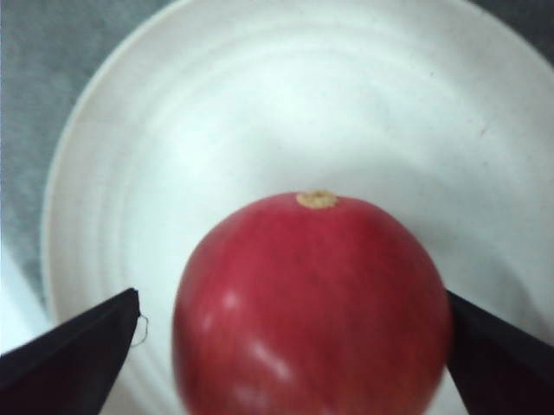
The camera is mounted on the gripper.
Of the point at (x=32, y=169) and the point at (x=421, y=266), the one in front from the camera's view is the point at (x=421, y=266).
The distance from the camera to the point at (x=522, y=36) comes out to 0.125 m.
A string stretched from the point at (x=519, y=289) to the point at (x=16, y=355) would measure 0.142 m.
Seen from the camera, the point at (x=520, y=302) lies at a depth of 0.133 m.
